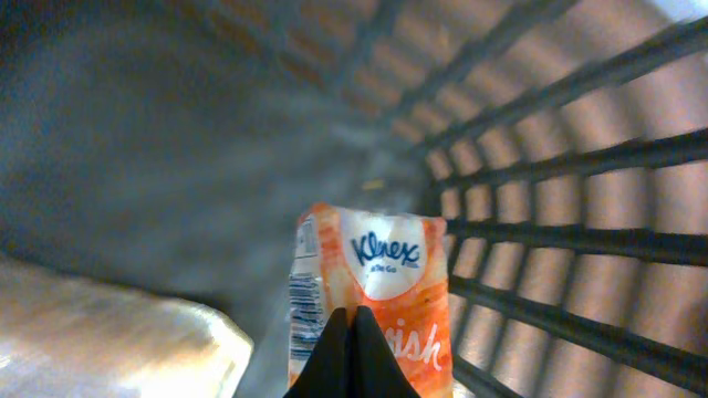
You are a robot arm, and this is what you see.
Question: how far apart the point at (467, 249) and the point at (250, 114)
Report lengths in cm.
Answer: 14.1 centimeters

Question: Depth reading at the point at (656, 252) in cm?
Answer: 11.5 centimeters

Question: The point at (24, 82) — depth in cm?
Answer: 16.6 centimeters

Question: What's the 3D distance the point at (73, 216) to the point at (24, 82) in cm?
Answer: 6.5 centimeters

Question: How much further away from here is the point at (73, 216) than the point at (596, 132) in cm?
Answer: 4.7 centimeters

